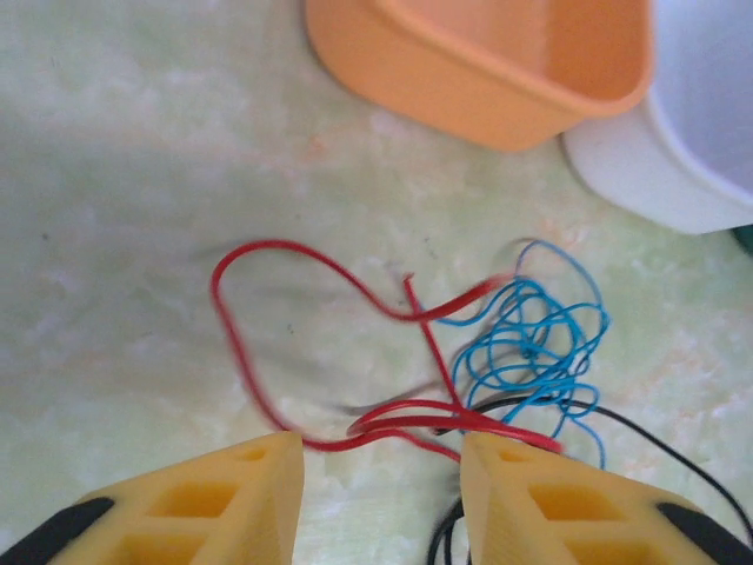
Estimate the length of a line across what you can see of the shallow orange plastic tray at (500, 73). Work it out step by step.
True size ≈ 14.3 cm
Edge pixels: (334, 75), (650, 75)
Apparent size = 650 - 334 = 316 px
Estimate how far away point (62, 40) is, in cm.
17.1
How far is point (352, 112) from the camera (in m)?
0.22
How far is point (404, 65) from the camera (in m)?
0.18
